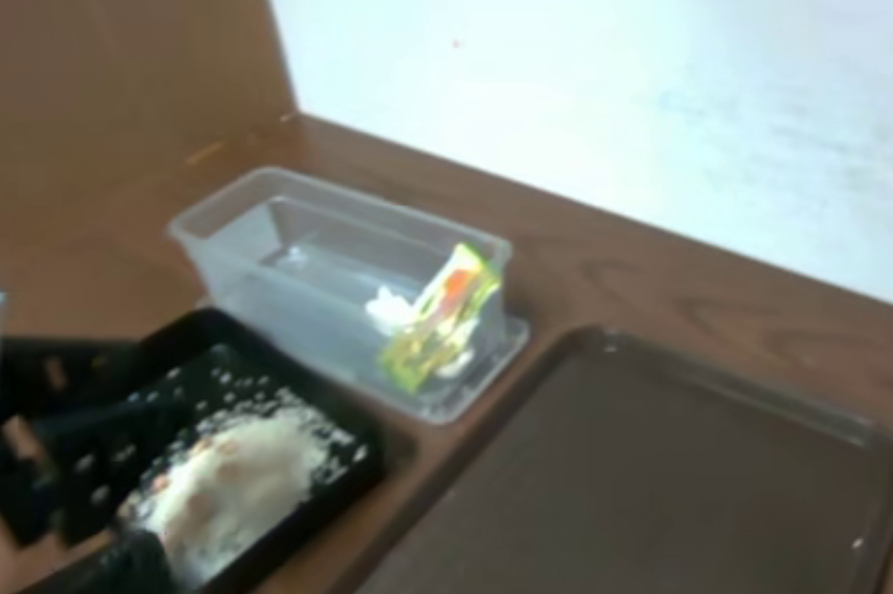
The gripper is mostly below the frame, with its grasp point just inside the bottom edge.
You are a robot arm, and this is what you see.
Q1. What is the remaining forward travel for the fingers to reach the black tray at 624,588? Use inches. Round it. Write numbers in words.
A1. Twelve inches

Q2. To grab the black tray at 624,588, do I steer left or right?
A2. Right

